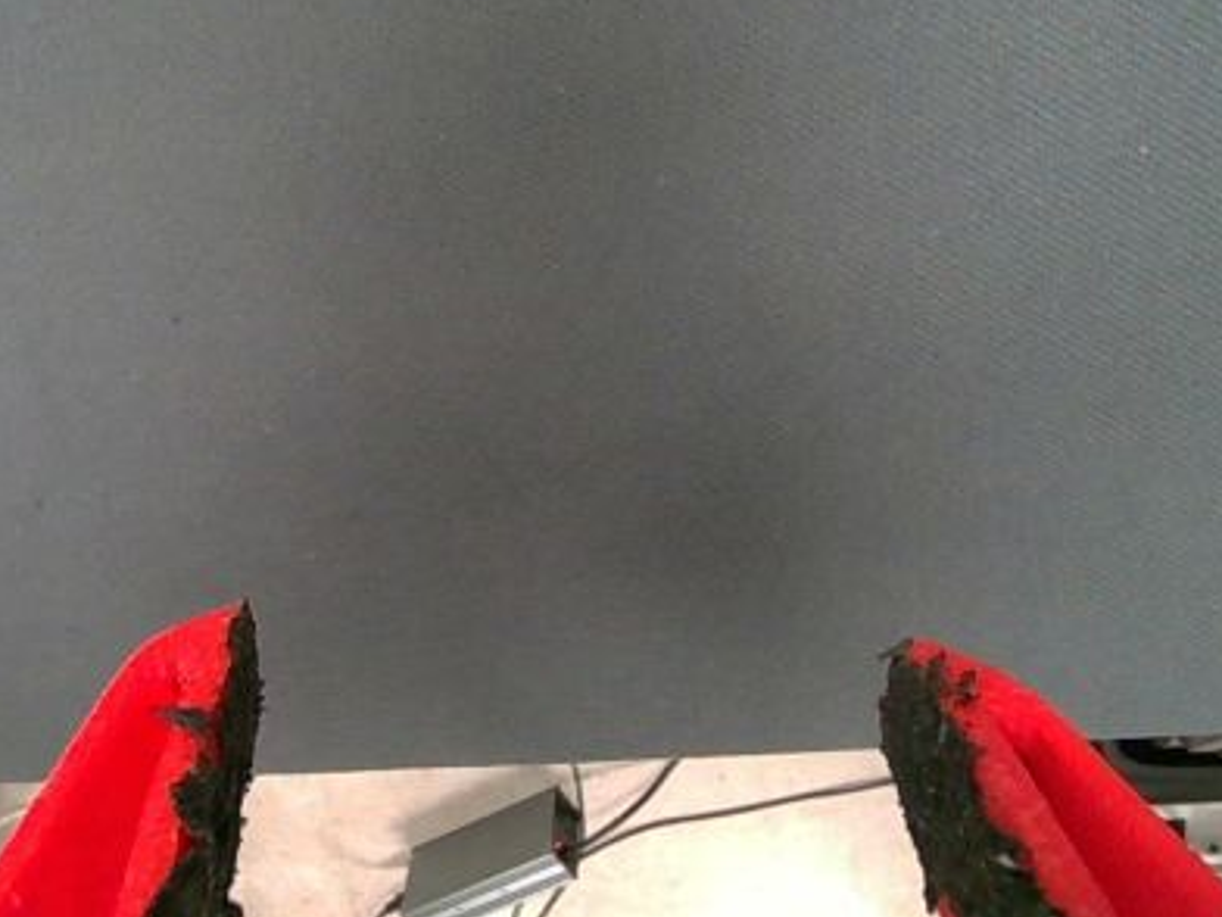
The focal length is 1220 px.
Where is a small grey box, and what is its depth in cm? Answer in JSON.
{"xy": [519, 853], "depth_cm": 144.4}
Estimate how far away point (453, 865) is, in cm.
148.6
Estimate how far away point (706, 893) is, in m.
1.559
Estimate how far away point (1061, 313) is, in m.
0.184
